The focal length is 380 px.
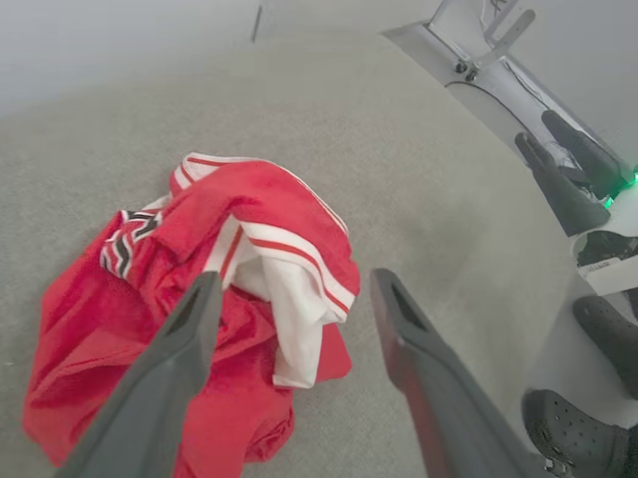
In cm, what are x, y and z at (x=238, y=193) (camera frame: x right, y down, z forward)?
(-4.3, -2.4, 19.7)

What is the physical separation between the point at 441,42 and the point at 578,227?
1.303 meters

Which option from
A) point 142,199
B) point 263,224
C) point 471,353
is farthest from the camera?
point 471,353

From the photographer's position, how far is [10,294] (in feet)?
0.761

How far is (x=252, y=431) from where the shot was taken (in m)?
0.207

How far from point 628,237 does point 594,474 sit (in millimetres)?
664

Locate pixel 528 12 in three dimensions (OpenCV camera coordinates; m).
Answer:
(0.741, -0.801, 1.283)

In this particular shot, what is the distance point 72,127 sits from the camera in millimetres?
310

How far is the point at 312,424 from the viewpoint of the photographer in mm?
278

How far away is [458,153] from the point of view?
19.42 inches

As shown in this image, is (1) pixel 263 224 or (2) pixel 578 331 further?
(2) pixel 578 331

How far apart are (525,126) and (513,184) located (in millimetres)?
927

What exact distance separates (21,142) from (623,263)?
1.503ft

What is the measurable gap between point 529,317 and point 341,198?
24.6cm

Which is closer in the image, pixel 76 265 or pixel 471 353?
pixel 76 265

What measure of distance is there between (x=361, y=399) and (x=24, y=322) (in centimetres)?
24.2

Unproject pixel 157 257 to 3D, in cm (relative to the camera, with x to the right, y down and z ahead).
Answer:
(-9.2, 1.1, 20.9)

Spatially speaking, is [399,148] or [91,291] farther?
[399,148]

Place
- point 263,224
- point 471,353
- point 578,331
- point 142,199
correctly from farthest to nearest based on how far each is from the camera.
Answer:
point 578,331, point 471,353, point 142,199, point 263,224

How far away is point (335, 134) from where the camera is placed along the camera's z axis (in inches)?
16.45

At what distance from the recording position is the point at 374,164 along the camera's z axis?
1.363ft

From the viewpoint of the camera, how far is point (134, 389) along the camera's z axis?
0.067m

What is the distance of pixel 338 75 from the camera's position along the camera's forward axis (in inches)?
18.93
